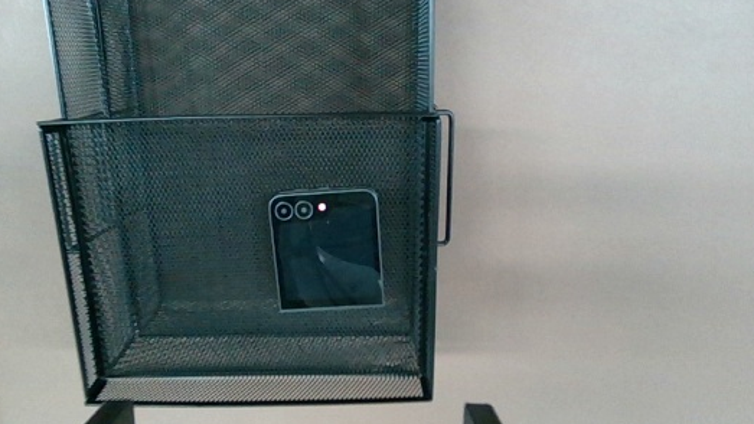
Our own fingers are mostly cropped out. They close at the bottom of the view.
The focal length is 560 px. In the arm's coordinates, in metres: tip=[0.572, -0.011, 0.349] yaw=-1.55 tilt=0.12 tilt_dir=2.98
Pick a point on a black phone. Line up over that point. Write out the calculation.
Black phone: pixel (323, 230)
Where the gripper would land: (328, 229)
Gap right in the picture ~ -0.003 m
Gap up in the picture ~ 0.000 m
Picture right, in the arm's axes = (cos(yaw), sin(yaw)) = (cos(-1.55), sin(-1.55)) = (0.021, -1.000)
Picture up, in the arm's axes = (-sin(yaw), cos(yaw)) = (1.000, 0.021)
Move = gap right * picture right + gap up * picture up = -0.003 * (0.021, -1.000) + 0.000 * (1.000, 0.021) = (0.000, 0.003) m
New position = tip + move = (0.572, -0.011) + (0.000, 0.003) = (0.572, -0.008) m
Length of the move = sqrt(0.000**2 + 0.003**2) = 0.003 m
Already lined up (within 0.02 m)? 0.003 < 0.02, so yes
